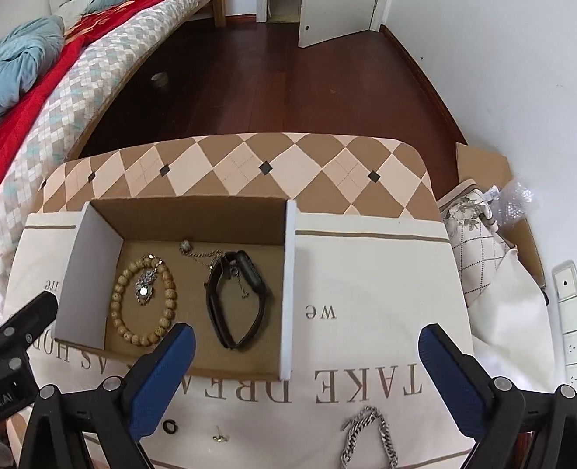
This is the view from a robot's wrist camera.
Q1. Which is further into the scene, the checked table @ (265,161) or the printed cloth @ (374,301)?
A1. That's the checked table.

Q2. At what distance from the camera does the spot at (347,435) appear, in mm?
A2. About 170 mm from the camera.

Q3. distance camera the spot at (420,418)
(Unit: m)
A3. Approximately 0.173 m.

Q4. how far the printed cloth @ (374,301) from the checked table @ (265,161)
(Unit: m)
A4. It comes to 0.185 m.

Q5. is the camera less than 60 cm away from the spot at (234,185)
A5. Yes.

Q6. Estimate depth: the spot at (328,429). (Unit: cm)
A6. 17.3 cm from the camera.

